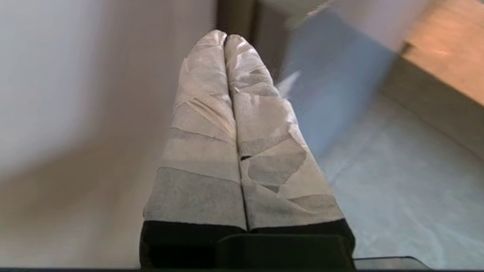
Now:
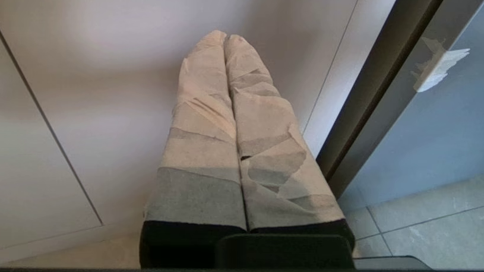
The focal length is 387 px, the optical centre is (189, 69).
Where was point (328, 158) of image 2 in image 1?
hidden
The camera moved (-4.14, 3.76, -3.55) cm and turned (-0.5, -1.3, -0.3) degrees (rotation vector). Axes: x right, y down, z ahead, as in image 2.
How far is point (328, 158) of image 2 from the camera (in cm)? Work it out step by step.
In image 1: hidden, so can't triangulate
Estimated depth ≈ 93.5 cm
